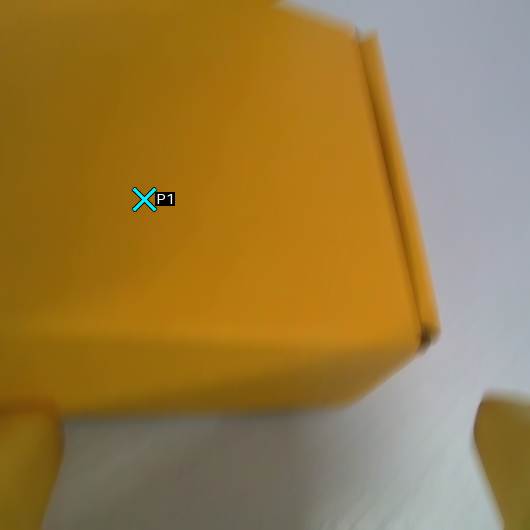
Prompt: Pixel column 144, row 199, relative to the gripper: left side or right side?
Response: left

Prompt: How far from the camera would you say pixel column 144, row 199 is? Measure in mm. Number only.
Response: 83

